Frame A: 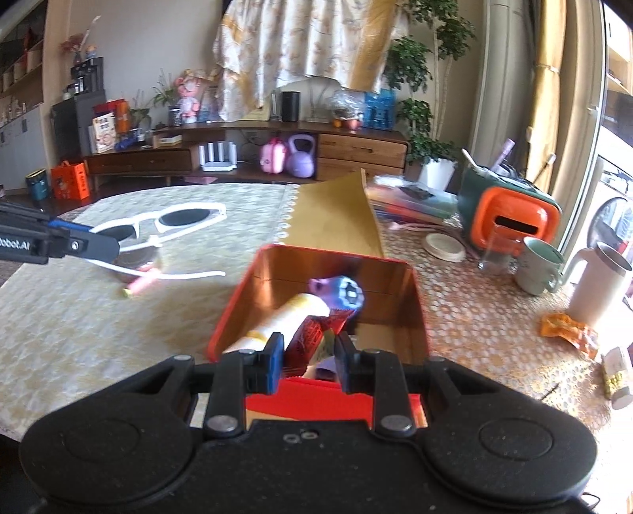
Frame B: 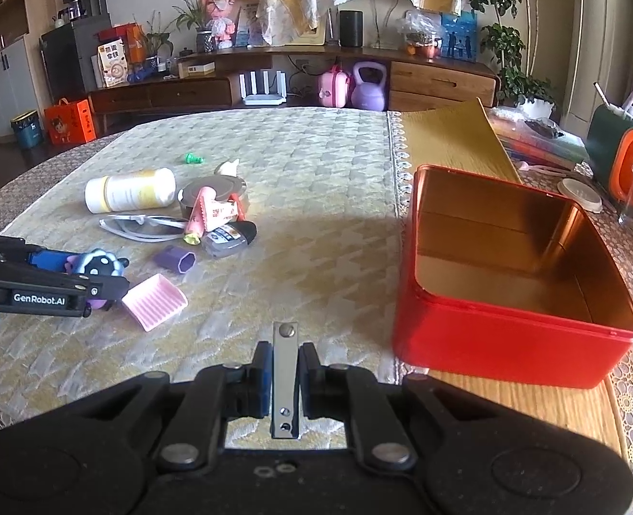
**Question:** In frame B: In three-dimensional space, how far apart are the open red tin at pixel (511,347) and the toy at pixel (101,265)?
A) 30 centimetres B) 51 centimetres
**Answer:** A)

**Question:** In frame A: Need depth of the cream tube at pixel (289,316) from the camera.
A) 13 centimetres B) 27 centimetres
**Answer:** B)

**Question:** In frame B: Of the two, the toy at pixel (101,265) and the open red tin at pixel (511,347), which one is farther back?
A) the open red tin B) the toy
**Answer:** B)

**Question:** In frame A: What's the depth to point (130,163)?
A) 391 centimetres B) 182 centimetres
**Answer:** B)

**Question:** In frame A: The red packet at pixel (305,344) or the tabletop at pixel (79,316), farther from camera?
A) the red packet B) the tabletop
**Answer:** B)

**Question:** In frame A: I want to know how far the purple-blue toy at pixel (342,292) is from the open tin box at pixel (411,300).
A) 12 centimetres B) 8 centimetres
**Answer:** B)

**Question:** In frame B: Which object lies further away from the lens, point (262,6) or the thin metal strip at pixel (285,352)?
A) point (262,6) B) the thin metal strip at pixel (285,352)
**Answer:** A)

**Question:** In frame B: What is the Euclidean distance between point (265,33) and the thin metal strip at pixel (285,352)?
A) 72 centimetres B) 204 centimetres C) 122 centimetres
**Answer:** B)

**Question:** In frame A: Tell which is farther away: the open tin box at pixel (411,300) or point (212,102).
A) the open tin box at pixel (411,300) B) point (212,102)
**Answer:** B)

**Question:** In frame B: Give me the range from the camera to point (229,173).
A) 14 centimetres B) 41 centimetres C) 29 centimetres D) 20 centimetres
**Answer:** B)

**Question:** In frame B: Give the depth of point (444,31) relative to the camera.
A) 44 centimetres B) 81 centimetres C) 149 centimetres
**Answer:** C)

